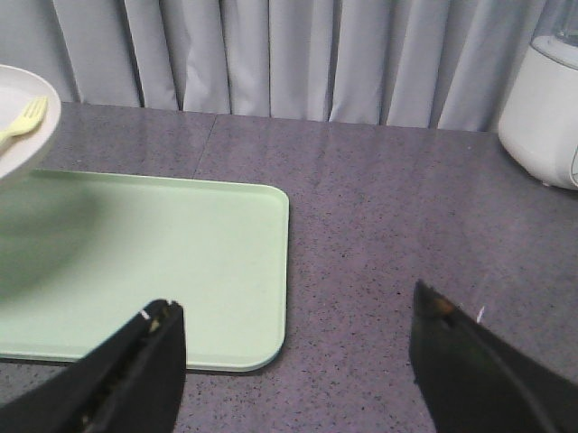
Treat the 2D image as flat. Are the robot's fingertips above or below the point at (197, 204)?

below

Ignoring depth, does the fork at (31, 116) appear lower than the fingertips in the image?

no

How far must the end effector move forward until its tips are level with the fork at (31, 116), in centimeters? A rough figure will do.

31

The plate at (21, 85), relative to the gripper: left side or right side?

left

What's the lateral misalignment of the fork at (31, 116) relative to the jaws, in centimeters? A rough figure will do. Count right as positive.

-23

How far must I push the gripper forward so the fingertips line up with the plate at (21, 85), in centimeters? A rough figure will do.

35

